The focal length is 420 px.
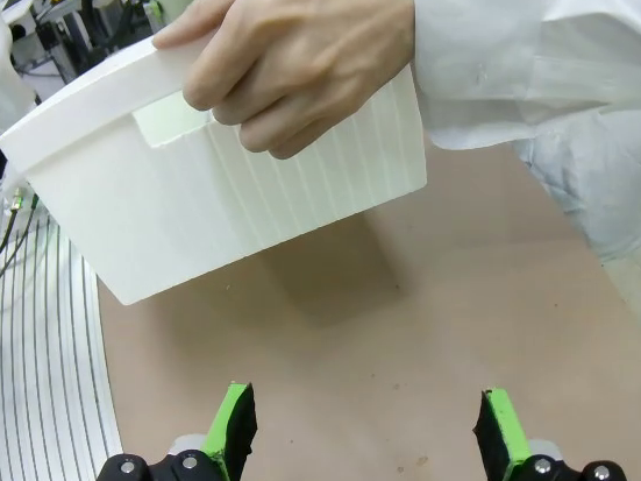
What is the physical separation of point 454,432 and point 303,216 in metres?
0.253

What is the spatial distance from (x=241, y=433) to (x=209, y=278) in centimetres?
38.5

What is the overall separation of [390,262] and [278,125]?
30.7 cm

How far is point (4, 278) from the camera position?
694 mm

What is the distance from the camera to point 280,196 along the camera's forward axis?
0.981 ft

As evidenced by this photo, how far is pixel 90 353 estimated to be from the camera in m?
0.591

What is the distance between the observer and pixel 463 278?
45.6 cm

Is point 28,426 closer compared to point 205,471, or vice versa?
point 205,471

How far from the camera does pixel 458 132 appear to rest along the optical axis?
0.245 metres

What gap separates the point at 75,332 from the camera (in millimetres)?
615

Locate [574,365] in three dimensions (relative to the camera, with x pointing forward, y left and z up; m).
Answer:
(0.383, -0.273, -0.132)

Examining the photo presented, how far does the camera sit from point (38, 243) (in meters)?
0.733

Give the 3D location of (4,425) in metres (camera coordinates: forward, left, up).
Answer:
(0.524, 0.548, -0.304)

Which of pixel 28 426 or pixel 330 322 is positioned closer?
pixel 330 322

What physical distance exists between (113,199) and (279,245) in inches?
10.14

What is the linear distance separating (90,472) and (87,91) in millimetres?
540

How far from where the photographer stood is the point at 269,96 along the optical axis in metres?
0.189

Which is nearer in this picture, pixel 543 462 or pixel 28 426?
pixel 543 462

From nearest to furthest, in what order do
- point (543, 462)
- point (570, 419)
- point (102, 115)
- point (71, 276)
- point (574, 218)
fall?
1. point (543, 462)
2. point (102, 115)
3. point (570, 419)
4. point (574, 218)
5. point (71, 276)

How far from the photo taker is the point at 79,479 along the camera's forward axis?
479 millimetres

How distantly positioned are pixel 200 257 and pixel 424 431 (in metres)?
0.262

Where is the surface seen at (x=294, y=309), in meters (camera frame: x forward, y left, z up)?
(0.456, 0.028, -0.075)

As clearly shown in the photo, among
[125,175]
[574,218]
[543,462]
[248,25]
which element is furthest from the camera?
[574,218]
